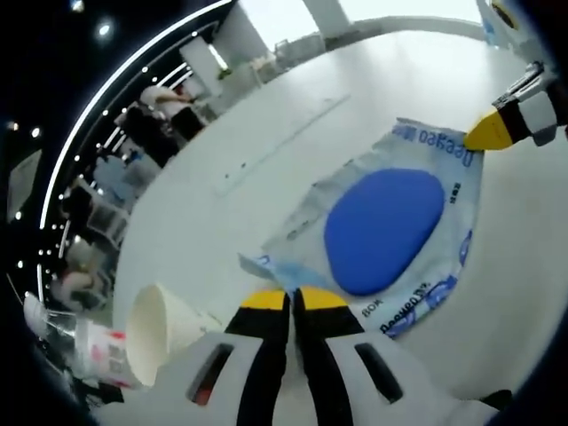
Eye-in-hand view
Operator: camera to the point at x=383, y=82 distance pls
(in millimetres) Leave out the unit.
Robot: 275
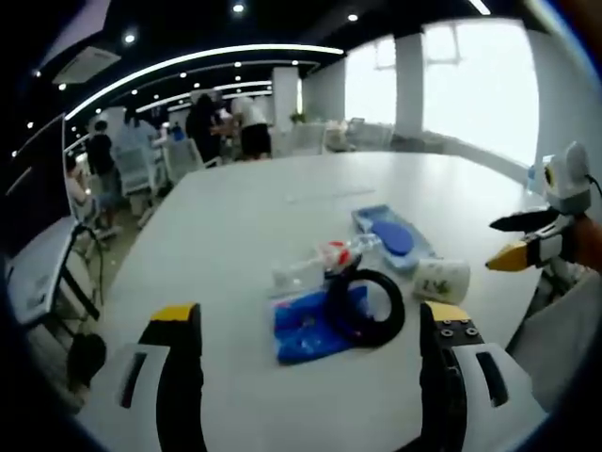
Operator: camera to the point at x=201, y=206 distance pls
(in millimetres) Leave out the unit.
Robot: 549
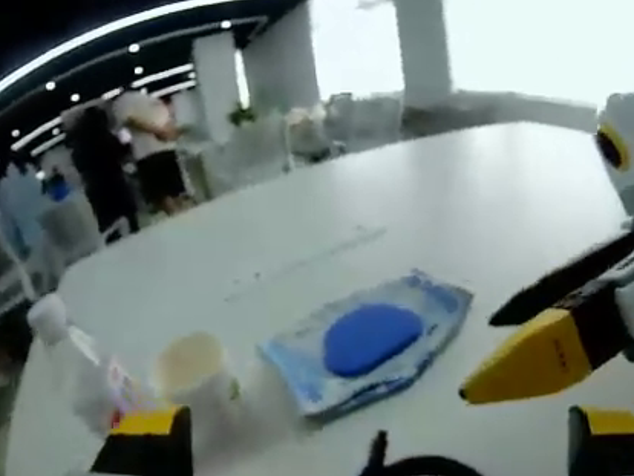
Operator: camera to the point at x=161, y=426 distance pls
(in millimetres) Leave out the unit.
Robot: 79
